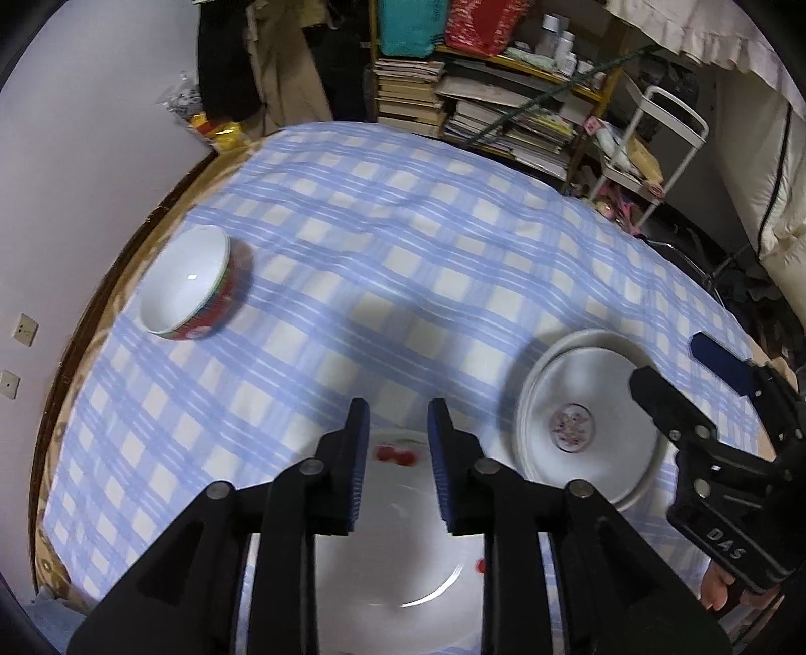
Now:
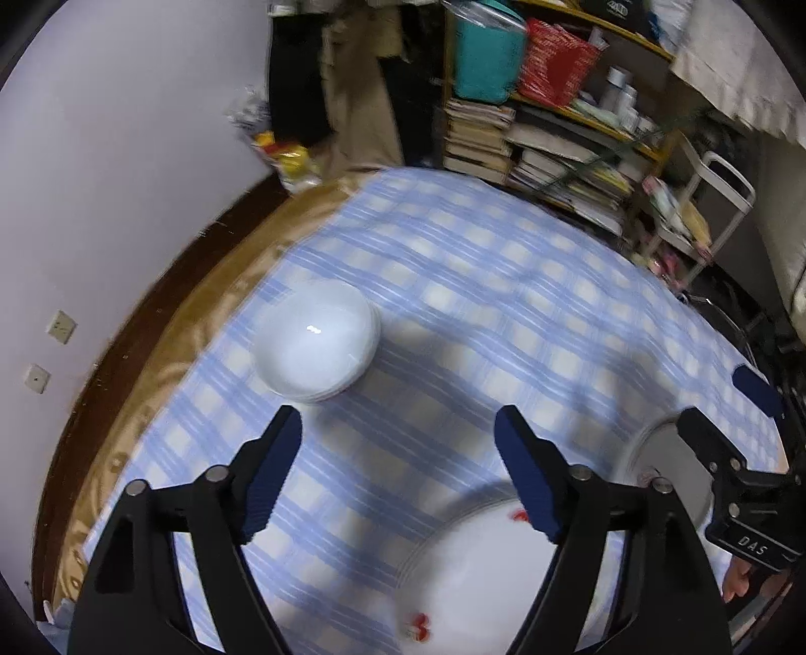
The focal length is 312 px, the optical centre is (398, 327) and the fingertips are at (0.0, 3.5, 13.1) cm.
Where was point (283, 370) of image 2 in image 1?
[166, 317]
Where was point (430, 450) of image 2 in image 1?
[290, 380]
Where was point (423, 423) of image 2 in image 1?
[285, 354]
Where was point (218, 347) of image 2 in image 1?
[129, 308]
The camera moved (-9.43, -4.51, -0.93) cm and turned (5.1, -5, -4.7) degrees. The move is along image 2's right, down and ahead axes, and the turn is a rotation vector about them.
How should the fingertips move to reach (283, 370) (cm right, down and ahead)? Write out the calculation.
In image 1: (166, 317)
Lens distortion: too large to triangulate
Estimated depth ~ 26.6 cm
Right of the camera ~ -10.4 cm
Down from the camera ~ 3.8 cm
Offset = (right, down, depth) - fingertips = (-10.4, 3.8, 26.6) - (0.0, 3.5, 13.1) = (-10.4, 0.3, 13.5) cm
Is that point where the fingertips would close? no
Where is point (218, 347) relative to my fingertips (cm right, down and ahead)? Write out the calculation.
In image 1: (129, 308)
Lens distortion: too large to triangulate
Estimated depth ~ 30.8 cm
Right of the camera ~ -20.2 cm
Down from the camera ~ 2.3 cm
Offset = (right, down, depth) - fingertips = (-20.2, 2.3, 30.8) - (0.0, 3.5, 13.1) = (-20.2, -1.2, 17.7) cm
Is that point where the fingertips would close? no
